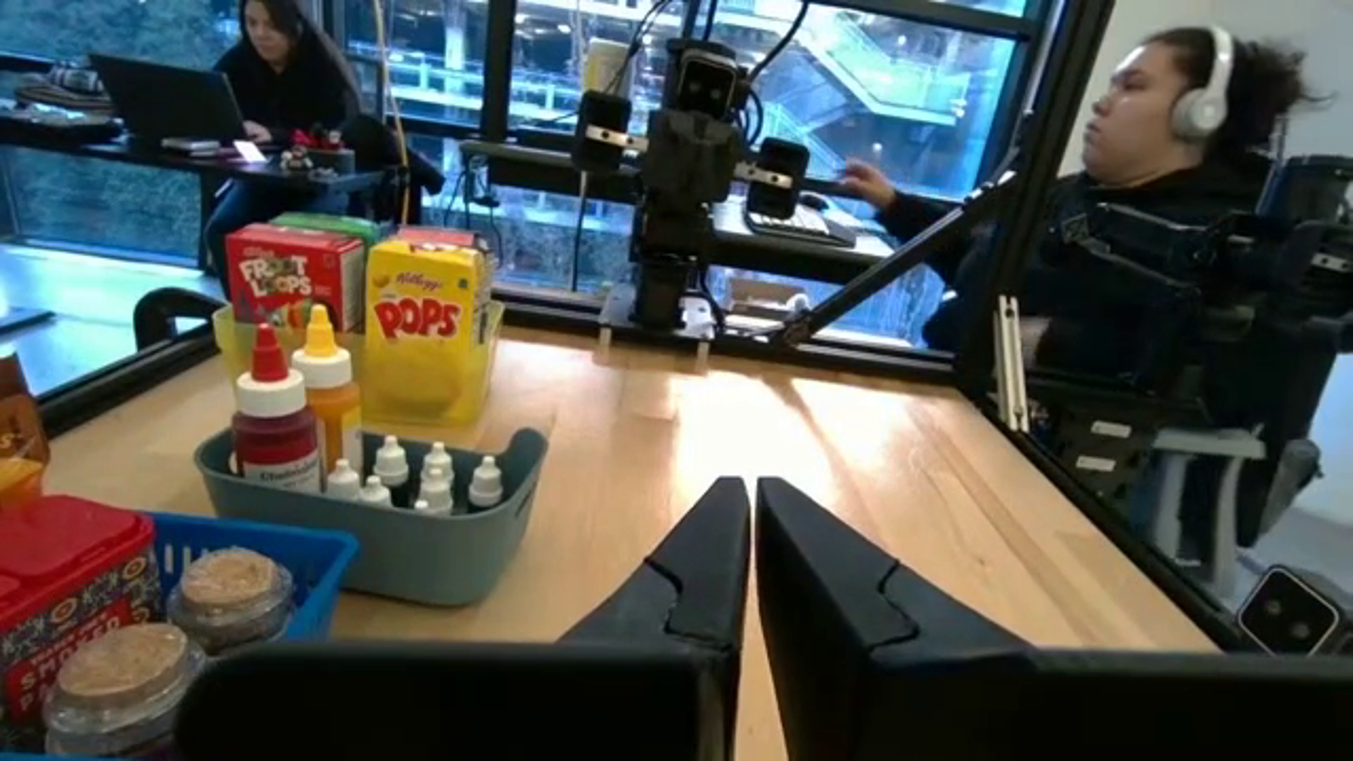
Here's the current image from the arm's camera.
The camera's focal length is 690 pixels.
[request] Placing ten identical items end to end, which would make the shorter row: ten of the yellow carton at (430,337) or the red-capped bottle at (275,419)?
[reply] The red-capped bottle
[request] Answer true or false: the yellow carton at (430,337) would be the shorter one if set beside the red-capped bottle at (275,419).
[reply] False
